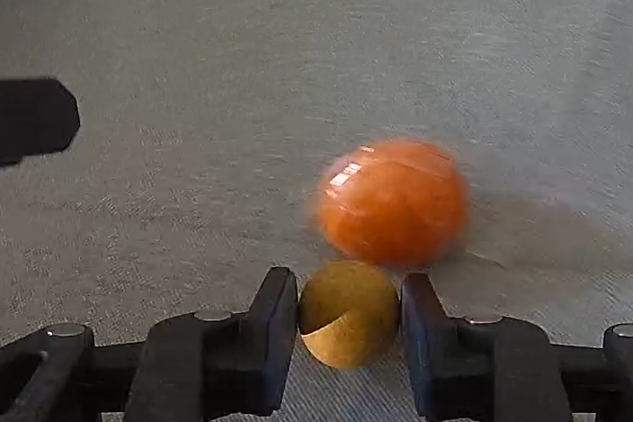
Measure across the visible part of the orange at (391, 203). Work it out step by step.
Actual size ≈ 4.2 cm
Edges: (316, 203), (466, 203)
Size in the image = 466 − 316 = 150 px
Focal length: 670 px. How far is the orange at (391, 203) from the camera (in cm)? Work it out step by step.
Distance from the camera = focal length × actual size / size in the image = 670 × 4.2 / 150 = 18.8 cm
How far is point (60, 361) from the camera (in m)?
0.080
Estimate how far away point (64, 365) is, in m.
0.078
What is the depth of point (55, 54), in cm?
28.4
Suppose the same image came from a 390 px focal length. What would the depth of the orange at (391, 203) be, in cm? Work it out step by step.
Distance from the camera = focal length × actual size / size in the image = 390 × 4.2 / 150 = 10.9 cm
